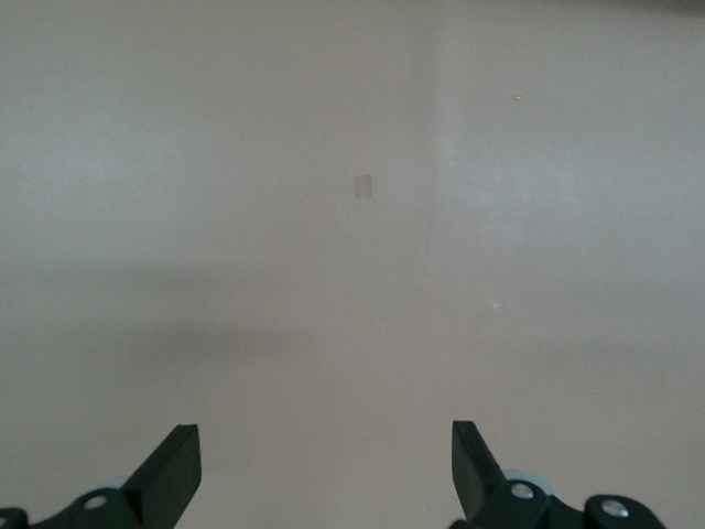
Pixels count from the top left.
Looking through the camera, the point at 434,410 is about 60.5 centimetres away.
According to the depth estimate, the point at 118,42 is 52.6 centimetres from the camera.
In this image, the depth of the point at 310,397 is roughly 59.6 centimetres.
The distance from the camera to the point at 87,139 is 54.0 centimetres.
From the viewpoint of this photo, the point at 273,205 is 55.9 centimetres away.
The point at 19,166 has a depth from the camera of 54.1 centimetres.
